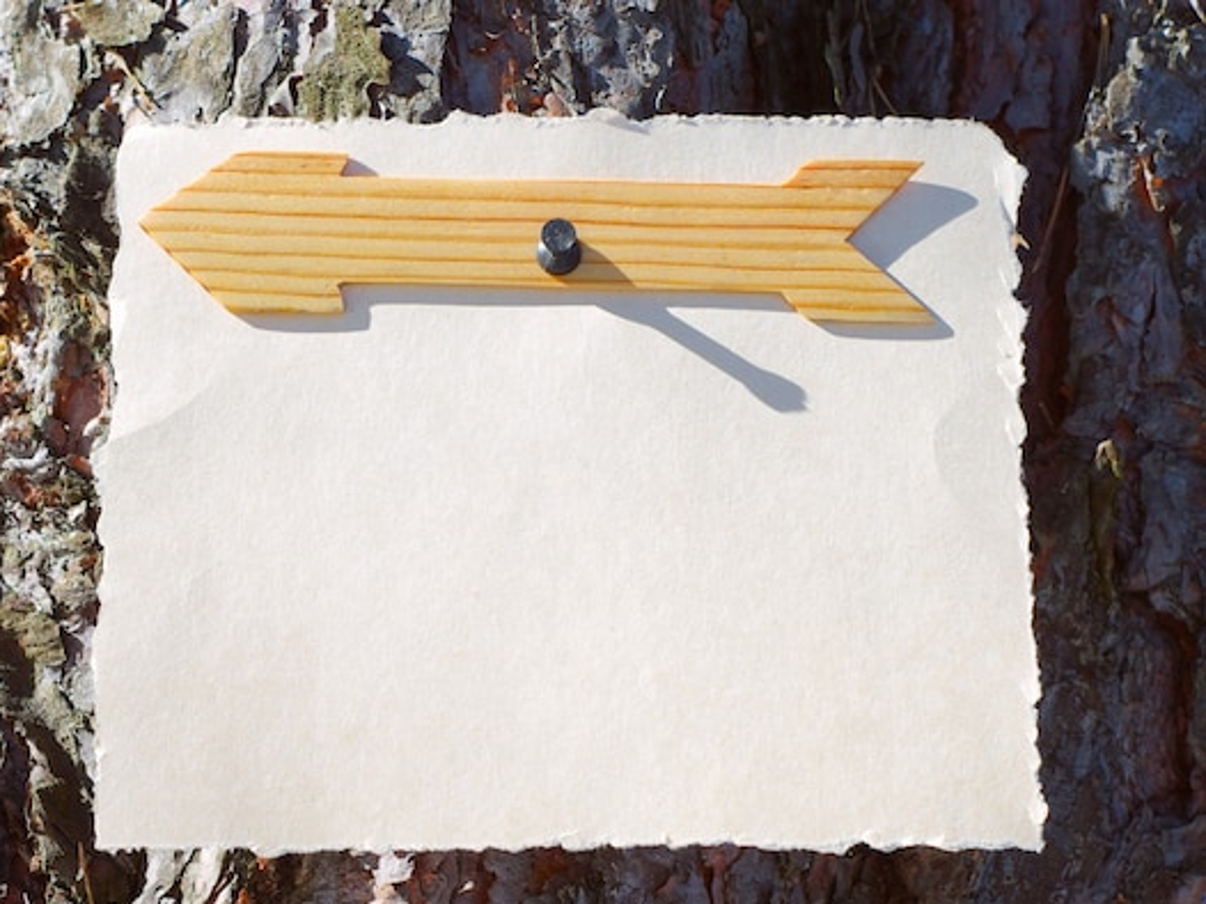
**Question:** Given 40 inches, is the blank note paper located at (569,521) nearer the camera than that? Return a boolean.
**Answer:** True

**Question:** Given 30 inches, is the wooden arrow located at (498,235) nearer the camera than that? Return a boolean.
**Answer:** True

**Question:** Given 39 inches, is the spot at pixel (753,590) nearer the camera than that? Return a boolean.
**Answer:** True

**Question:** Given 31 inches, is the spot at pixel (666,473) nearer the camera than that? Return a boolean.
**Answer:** True

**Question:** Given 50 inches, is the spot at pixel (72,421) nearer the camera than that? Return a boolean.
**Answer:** True

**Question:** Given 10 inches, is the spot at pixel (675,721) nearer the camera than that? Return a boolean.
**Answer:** False

